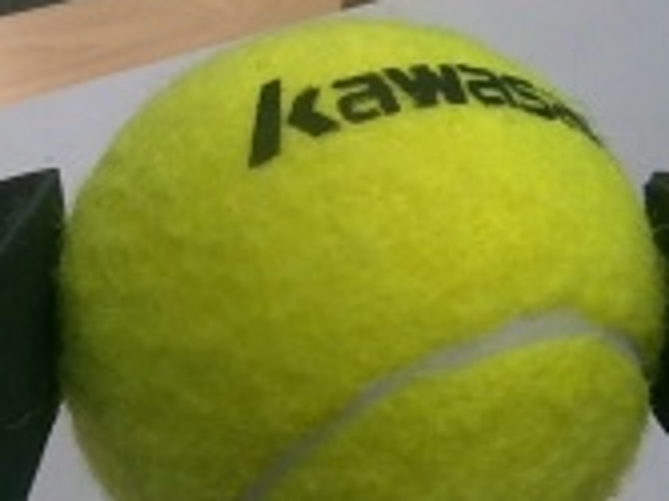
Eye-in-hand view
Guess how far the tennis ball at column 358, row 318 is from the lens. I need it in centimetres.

Depth: 6.6 centimetres.

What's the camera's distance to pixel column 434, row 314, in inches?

I'd estimate 2.6 inches.

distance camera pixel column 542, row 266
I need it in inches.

2.7 inches from the camera.

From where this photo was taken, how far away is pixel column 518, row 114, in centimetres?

Roughly 7.6 centimetres from the viewpoint.

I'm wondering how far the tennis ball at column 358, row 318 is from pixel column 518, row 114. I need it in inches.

Best guess: 1.0 inches.

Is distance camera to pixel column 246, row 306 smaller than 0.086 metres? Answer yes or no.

yes

